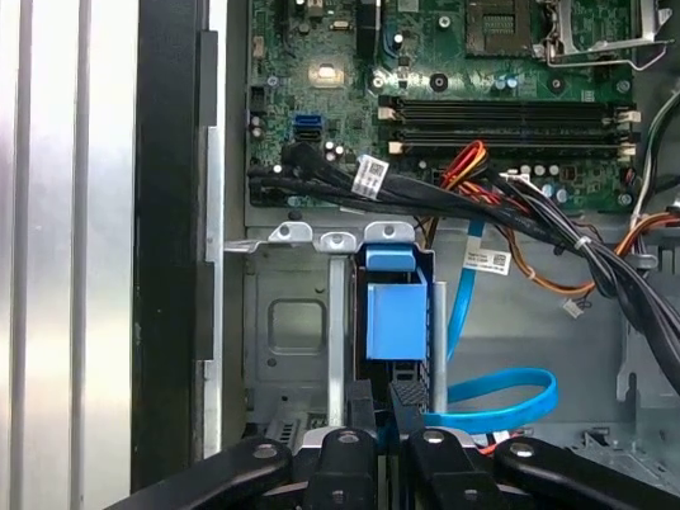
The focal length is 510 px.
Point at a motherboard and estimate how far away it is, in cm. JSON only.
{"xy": [401, 22], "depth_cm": 31.9}
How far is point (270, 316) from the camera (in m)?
0.33
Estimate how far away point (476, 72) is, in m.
0.32
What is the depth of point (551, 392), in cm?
18.0
